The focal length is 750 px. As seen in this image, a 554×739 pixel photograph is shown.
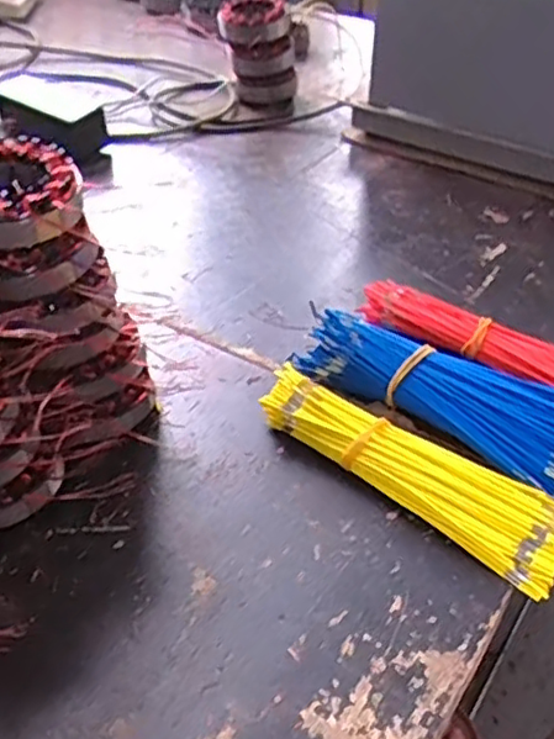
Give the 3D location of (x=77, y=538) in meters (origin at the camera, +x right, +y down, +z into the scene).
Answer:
(-0.128, 0.109, 0.487)

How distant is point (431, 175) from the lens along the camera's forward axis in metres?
0.897

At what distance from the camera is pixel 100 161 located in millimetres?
950

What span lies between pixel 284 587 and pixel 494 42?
0.692 m

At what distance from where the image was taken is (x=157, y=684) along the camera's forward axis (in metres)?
0.406

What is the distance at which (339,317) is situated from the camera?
59.5cm

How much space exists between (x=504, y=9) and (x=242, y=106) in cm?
36.3

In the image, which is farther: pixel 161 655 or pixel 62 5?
pixel 62 5

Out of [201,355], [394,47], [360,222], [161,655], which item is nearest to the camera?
[161,655]

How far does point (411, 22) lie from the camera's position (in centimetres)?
89.8

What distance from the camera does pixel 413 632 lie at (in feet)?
1.380

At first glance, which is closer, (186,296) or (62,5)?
(186,296)

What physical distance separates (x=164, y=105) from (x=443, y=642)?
853 mm

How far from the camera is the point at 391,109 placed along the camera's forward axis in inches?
37.46

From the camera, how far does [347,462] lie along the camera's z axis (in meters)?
0.513

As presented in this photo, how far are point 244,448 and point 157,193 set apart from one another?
17.42 inches

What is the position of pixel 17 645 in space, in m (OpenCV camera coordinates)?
(-0.148, 0.158, 0.428)

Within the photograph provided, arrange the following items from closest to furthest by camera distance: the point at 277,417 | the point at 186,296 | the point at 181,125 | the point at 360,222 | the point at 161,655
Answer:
the point at 161,655
the point at 277,417
the point at 186,296
the point at 360,222
the point at 181,125

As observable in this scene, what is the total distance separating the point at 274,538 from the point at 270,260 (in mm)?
346

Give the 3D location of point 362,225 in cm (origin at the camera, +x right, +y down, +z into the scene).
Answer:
(9.2, -15.3, 81.4)

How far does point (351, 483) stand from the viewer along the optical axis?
514 millimetres

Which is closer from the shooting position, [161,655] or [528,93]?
[161,655]

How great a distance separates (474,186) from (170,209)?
0.343 m
